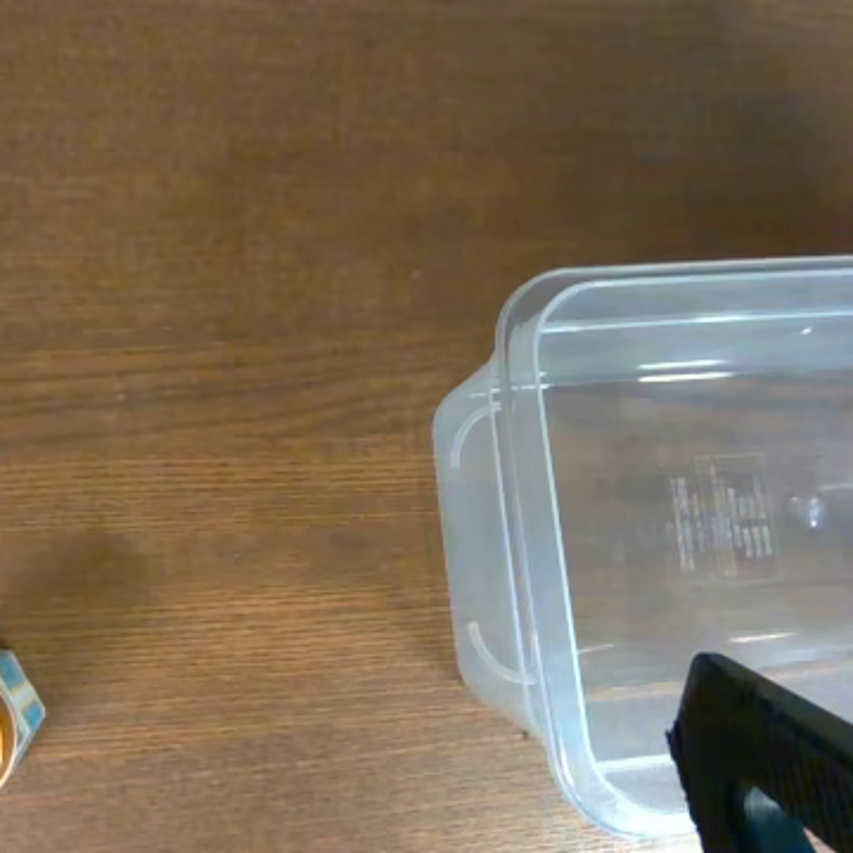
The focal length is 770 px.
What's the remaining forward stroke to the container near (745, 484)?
186 mm
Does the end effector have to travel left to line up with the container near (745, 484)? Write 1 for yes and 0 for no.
0
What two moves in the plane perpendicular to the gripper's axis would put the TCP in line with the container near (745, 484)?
167 mm to the right; 77 mm down
